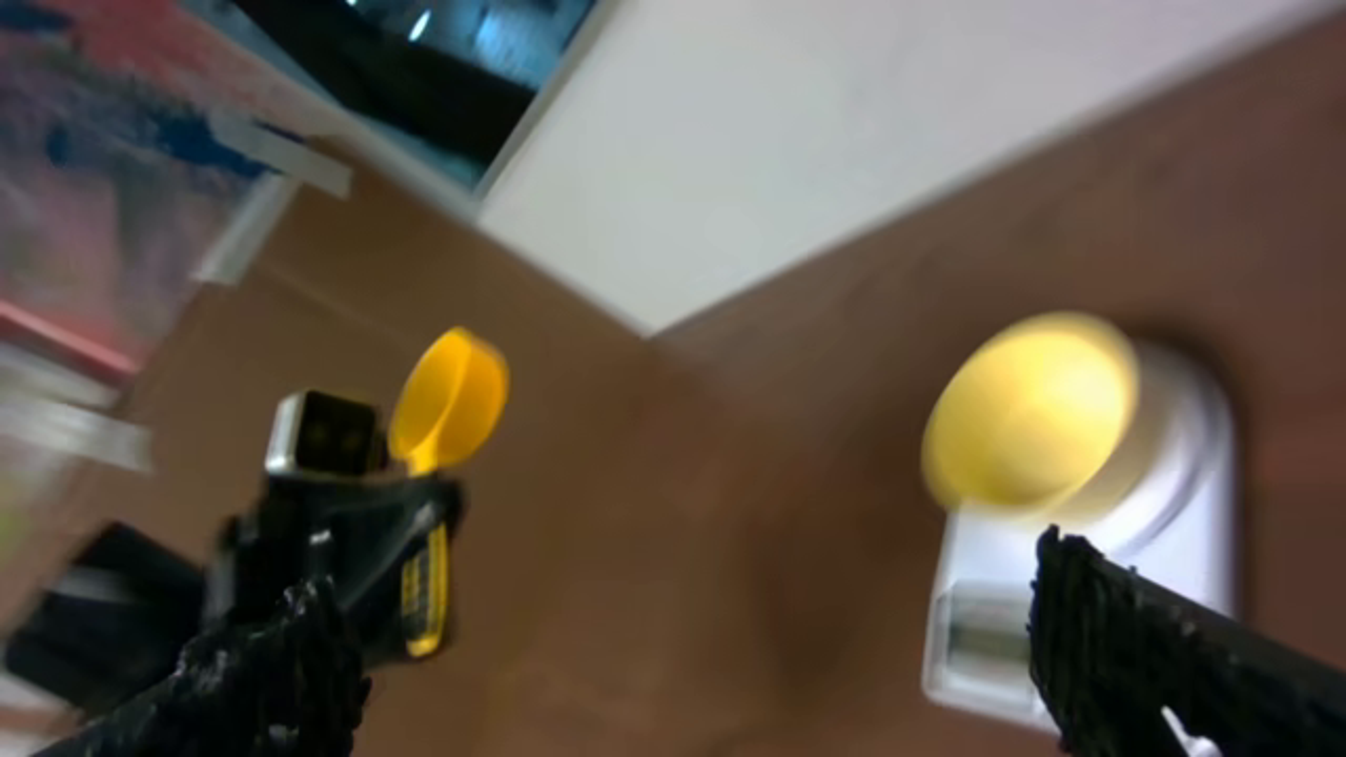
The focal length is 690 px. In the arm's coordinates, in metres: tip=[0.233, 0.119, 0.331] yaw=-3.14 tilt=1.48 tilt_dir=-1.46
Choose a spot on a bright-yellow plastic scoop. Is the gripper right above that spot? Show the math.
Bright-yellow plastic scoop: at (455, 390)
Where the gripper would land: below the image
Offset right in the image ≈ -0.133 m
Offset up in the image ≈ 0.194 m
Image right, in the arm's axes = (cos(yaw), sin(yaw)) = (cos(-3.14), sin(-3.14)) = (-1.000, -0.002)
Image up, in the arm's axes = (-sin(yaw), cos(yaw)) = (0.002, -1.000)
Move = offset right × image right + offset up × image up = -0.133 × (-1.000, -0.002) + 0.194 × (0.002, -1.000) = (0.133, -0.194) m
Target = tip + move = (0.233, 0.119) + (0.133, -0.194) = (0.366, -0.075) m
Length of the move = √(0.133² + (-0.194)²) = 0.235 m
Lined up (within 0.02 m)? 0.235 ≥ 0.02, so no
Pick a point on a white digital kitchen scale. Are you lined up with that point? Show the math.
White digital kitchen scale: at (1166, 533)
Where the gripper would land: below the image
Offset right in the image ≈ 0.041 m
Offset up in the image ≈ 0.184 m
Image right, in the arm's axes = (cos(yaw), sin(yaw)) = (cos(-3.14), sin(-3.14)) = (-1.000, -0.002)
Image up, in the arm's axes = (-sin(yaw), cos(yaw)) = (0.002, -1.000)
Move = offset right × image right + offset up × image up = 0.041 × (-1.000, -0.002) + 0.184 × (0.002, -1.000) = (-0.041, -0.184) m
Target = tip + move = (0.233, 0.119) + (-0.041, -0.184) = (0.192, -0.065) m
Length of the move = √((-0.041)² + (-0.184)²) = 0.189 m
Lined up (within 0.02 m)? 0.189 ≥ 0.02, so no
